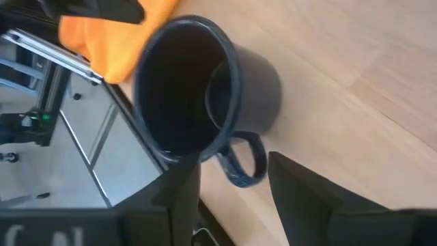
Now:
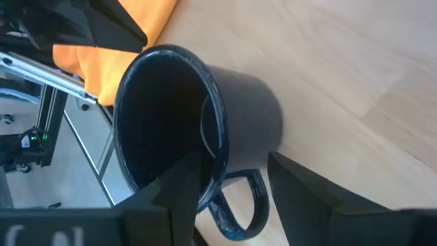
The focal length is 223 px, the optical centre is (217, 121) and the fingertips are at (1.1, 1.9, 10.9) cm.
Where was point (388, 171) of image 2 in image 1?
[369, 133]
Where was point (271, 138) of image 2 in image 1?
[271, 110]
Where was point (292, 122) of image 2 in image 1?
[290, 95]
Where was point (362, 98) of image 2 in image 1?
[350, 71]
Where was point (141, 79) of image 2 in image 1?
[165, 46]
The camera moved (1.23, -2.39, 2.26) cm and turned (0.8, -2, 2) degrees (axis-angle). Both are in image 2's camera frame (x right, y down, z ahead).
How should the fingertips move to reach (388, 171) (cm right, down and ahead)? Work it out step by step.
Match in image 1: (369, 133)
Lens distortion: small
Without the rotation = (369, 133) rotated by (-0.8, 2, -2) degrees = (381, 131)
Shift in y = 131 - 171 = -40 px
Pixels from centre = 131 - 121 = 10 px
Depth = (focal length * move down - pixels from centre * move ahead) / shift = (223 * (-2.39) - 10 * 2.26) / (-40) = (-532.97 - 22.6) / (-40) = -555.57 / (-40) = 13.9 cm
Right of the camera ≈ 10.8 cm
Down from the camera ≈ 3.2 cm
From the fingertips = (right, down, depth) - fingertips = (10.8, 3.2, 13.9) - (1.1, 1.9, 10.9) = (9.7, 1.3, 3.0) cm
If I closed now, would that point be between the fingertips? no
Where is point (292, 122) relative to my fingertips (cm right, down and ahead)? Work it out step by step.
Match in image 1: (290, 95)
Lens distortion: small
Without the rotation = (290, 95) rotated by (-0.8, 2, -2) degrees = (298, 95)
Shift in y = 95 - 122 = -27 px
Pixels from centre = 95 - 121 = -26 px
Depth = (focal length * move down - pixels from centre * move ahead) / shift = (223 * (-2.39) - (-26) * 2.26) / (-27) = (-532.97 - (-58.76)) / (-27) = -474.21 / (-27) = 17.6 cm
Right of the camera = (x - centre x) * depth / focal length = (292 - 217) * 17.6 / 223 = 5.9 cm
Down from the camera = (y - centre y) * depth / focal length = (122 - 121) * 17.6 / 223 = 0.1 cm
From the fingertips = (right, down, depth) - fingertips = (5.9, 0.1, 17.6) - (1.1, 1.9, 10.9) = (4.8, -1.8, 6.7) cm
If I closed now, would that point be between the fingertips? no
